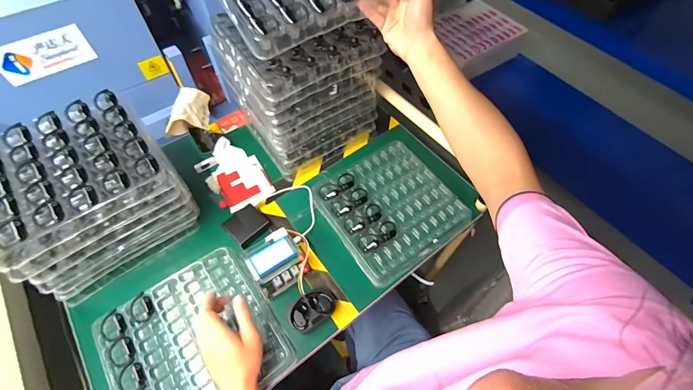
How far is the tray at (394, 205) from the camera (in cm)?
71.2
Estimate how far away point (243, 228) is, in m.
0.672
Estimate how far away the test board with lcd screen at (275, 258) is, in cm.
63.0
